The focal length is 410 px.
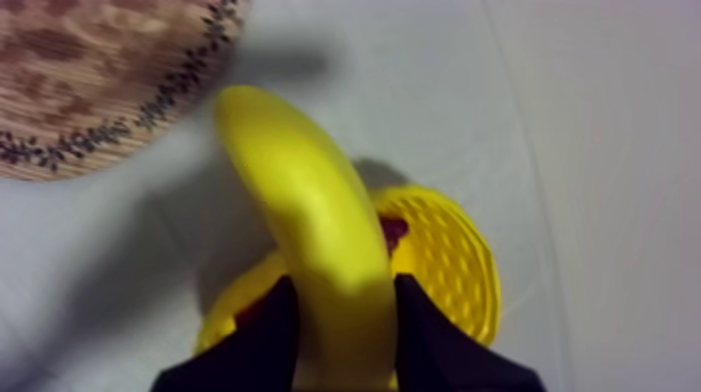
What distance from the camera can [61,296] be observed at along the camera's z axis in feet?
0.810

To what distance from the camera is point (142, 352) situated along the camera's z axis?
11.06 inches

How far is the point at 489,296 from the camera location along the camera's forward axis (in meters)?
0.309

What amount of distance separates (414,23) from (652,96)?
23.2cm

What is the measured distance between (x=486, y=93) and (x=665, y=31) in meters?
0.195

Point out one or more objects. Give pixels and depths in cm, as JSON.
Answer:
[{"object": "banana", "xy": [313, 220], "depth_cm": 10.5}]

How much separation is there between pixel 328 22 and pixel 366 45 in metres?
0.039

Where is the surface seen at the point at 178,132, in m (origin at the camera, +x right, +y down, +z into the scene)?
(-0.136, -0.048, 0.277)

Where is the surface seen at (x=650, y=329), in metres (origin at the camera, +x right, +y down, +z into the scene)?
(0.361, 0.166, 0.393)

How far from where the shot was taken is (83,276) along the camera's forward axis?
0.255 meters

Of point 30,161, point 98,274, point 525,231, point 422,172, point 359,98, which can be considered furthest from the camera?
point 525,231

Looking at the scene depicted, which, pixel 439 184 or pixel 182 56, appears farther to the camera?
pixel 439 184

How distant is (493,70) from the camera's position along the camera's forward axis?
395 millimetres

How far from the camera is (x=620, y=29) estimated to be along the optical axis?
28.3cm

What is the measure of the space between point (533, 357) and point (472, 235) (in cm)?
32.3

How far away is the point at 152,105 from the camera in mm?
257

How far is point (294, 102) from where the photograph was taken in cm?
31.3

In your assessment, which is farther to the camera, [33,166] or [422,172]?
[422,172]
